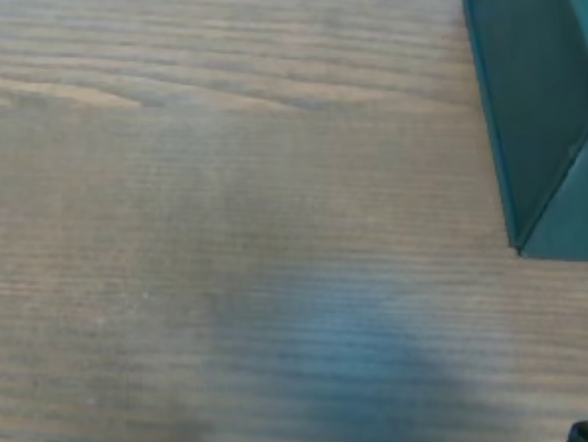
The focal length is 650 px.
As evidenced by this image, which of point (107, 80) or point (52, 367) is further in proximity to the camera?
point (107, 80)

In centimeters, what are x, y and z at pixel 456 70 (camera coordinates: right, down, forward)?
(8.2, -7.7, 33.4)

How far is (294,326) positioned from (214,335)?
0.095ft

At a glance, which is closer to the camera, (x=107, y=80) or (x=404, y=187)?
(x=404, y=187)

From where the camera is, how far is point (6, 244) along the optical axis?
24.6cm

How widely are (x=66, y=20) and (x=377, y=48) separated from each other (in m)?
0.166

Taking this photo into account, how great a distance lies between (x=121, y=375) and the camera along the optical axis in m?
0.218

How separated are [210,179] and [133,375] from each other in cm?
9.3

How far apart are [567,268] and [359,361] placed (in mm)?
96

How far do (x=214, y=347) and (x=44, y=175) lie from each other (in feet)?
0.361

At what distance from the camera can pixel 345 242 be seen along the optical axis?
260mm

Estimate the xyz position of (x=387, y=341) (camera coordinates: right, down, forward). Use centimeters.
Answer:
(3.3, 4.4, 23.5)

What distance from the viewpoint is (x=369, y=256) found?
257 millimetres

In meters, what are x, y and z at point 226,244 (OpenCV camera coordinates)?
(-0.027, 0.009, 0.255)

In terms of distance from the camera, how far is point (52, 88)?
11.93 inches

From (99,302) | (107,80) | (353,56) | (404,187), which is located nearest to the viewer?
(99,302)

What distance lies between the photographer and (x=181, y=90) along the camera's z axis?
309 mm

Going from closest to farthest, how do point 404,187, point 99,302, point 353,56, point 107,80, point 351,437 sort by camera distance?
1. point 351,437
2. point 99,302
3. point 404,187
4. point 107,80
5. point 353,56

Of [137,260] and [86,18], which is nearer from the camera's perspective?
[137,260]

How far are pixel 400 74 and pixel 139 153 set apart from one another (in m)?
0.138

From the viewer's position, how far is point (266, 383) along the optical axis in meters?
0.221

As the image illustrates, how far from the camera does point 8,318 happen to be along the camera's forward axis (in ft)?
0.745

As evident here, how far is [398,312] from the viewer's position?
0.243m
